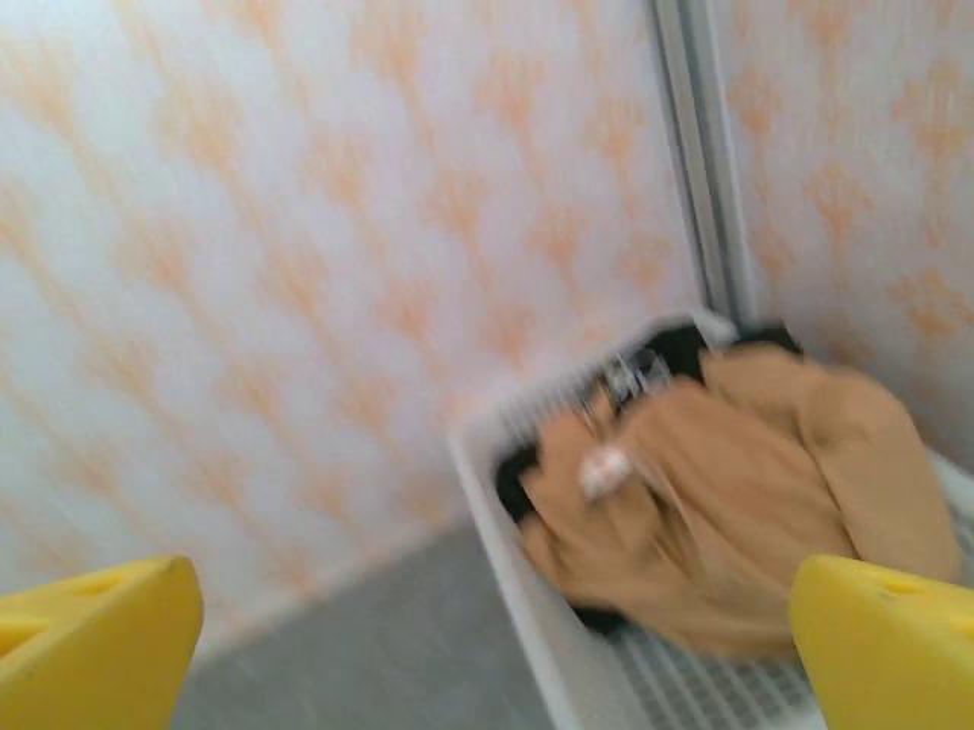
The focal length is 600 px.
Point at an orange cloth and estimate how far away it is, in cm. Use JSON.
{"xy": [786, 464], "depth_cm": 36.7}
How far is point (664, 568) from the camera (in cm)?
38.9
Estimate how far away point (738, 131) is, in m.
0.46
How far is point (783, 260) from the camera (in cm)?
48.3
